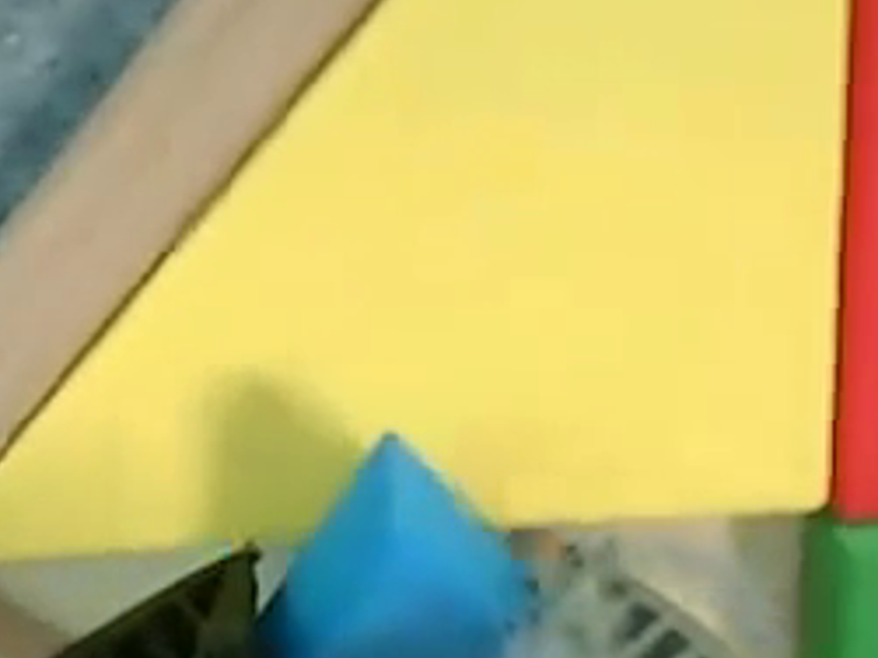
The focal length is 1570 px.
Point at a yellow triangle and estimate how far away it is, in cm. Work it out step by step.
Position in the image: (533, 239)
Opposite edges: (367, 17), (831, 401)
Apparent size = sqrt((831 - 367)^2 + (401 - 17)^2) = 602 px
True size: about 4.4 cm
Depth = focal length * true size / apparent size = 1570 * 4.4 / 602 = 11.5 cm
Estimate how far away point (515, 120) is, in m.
0.11
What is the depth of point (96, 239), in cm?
11.1
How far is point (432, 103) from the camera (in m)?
0.11
